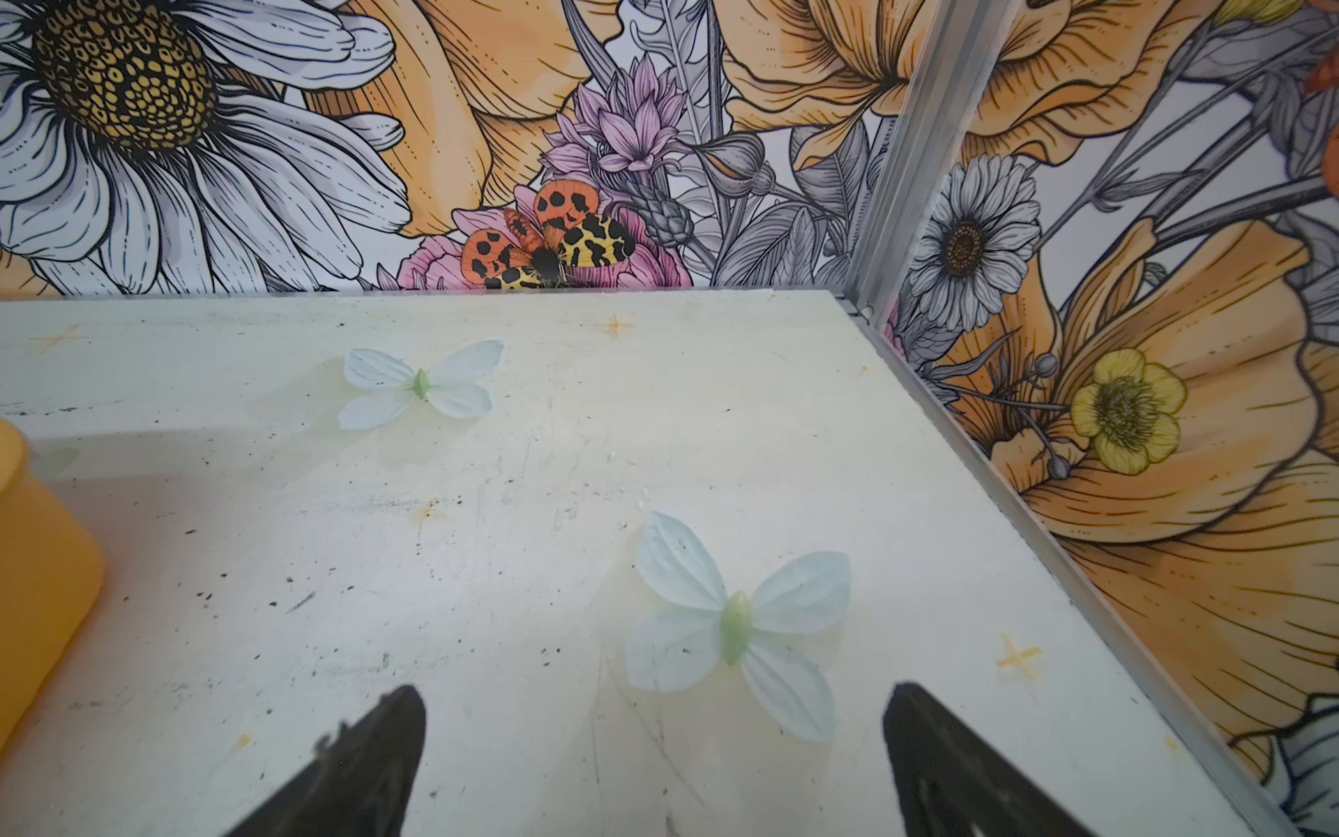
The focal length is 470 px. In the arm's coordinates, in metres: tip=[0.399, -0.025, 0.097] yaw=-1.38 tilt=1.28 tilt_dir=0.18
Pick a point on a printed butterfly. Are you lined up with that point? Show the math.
Printed butterfly: pixel (579, 236)
Going straight down, the gripper lands at: (642, 801)
Offset right in the picture ≈ -0.065 m
Offset up in the picture ≈ 0.383 m
Picture right, in the arm's axes = (cos(yaw), sin(yaw)) = (cos(-1.38), sin(-1.38)) = (0.190, -0.982)
Picture up, in the arm's axes = (-sin(yaw), cos(yaw)) = (0.982, 0.190)
Move = offset right * picture right + offset up * picture up = -0.065 * (0.190, -0.982) + 0.383 * (0.982, 0.190) = (0.364, 0.137) m
Goal = tip + move = (0.399, -0.025) + (0.364, 0.137) = (0.763, 0.112) m
Length of the move = sqrt(0.364^2 + 0.137^2) = 0.389 m
Lined up (within 0.02 m)? 0.389 >= 0.02, so no
